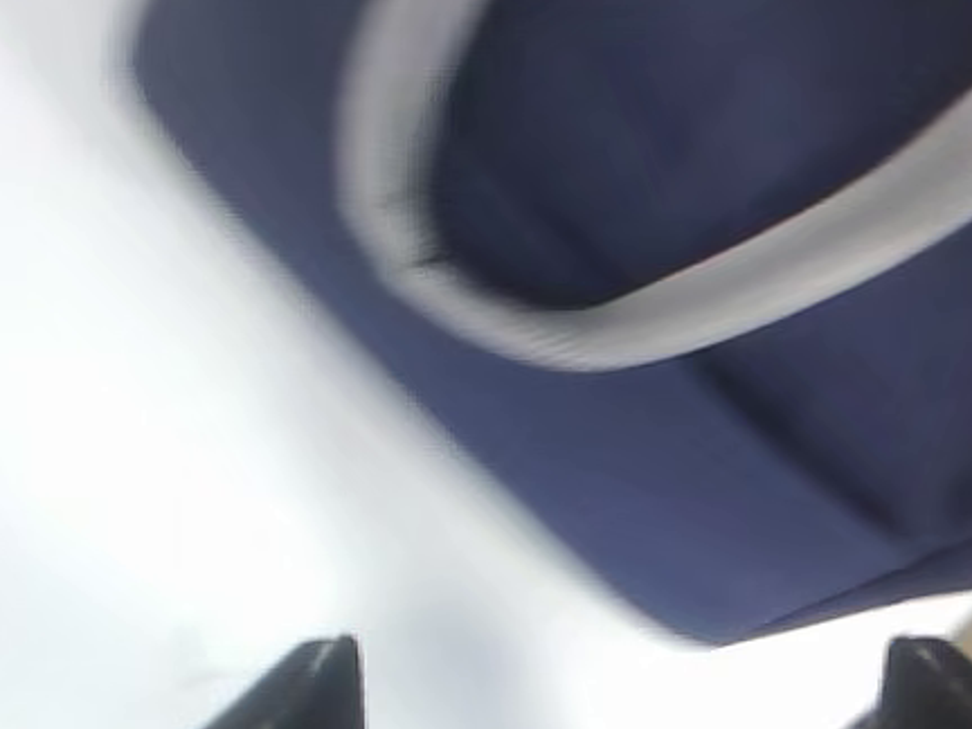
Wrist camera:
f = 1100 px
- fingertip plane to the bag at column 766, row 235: 11.5 cm
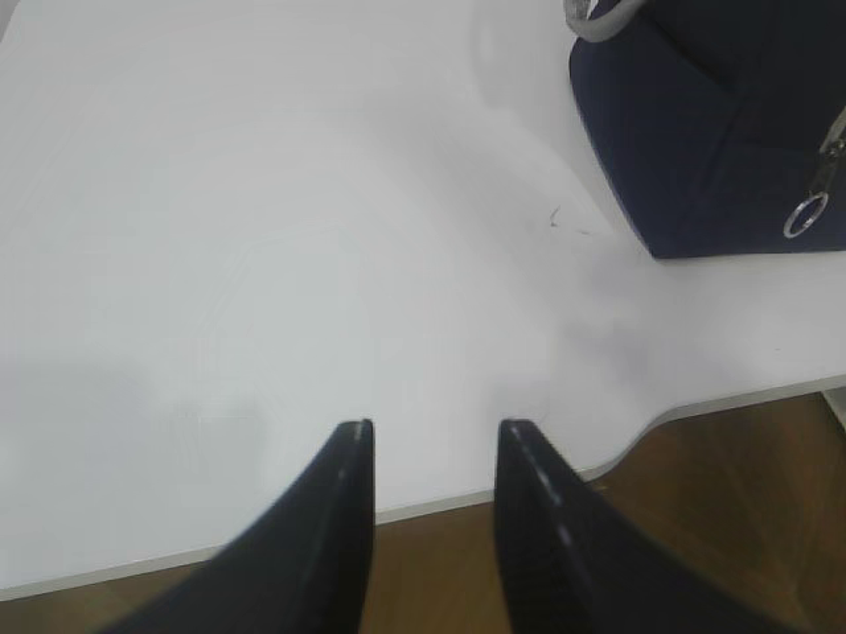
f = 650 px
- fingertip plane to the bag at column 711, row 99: 24.7 cm
